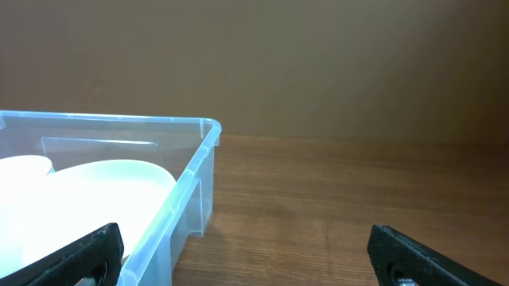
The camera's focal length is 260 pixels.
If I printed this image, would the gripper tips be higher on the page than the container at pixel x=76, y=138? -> No.
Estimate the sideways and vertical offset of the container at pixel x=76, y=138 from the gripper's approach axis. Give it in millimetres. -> The gripper should go 266 millimetres left and 84 millimetres down.
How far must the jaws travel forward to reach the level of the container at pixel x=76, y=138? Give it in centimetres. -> About 27.9 centimetres along the axis.
